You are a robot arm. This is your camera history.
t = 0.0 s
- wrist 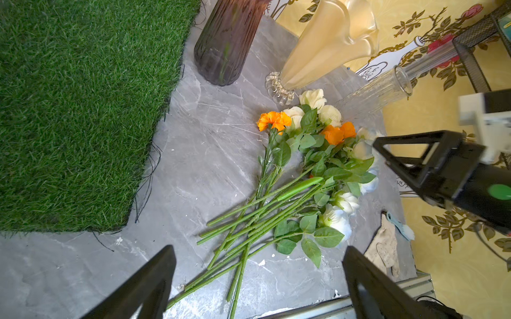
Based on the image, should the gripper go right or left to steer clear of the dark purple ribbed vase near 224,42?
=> Right.
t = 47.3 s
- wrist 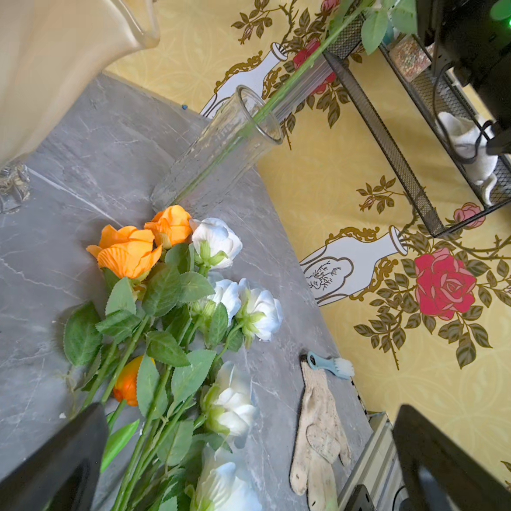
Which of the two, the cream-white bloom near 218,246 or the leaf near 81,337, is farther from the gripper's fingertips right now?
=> The cream-white bloom.
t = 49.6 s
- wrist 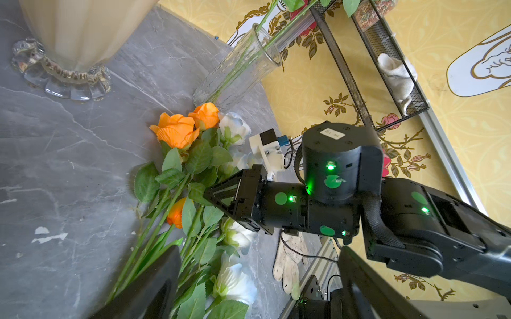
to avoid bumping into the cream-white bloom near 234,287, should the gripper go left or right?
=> Right.
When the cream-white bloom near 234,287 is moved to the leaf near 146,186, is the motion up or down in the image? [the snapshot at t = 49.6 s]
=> Up.
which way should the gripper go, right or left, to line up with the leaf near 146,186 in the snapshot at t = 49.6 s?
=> Left.
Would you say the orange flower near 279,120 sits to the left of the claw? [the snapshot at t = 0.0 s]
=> Nope.
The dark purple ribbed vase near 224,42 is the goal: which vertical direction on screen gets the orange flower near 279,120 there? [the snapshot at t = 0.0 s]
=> Up.
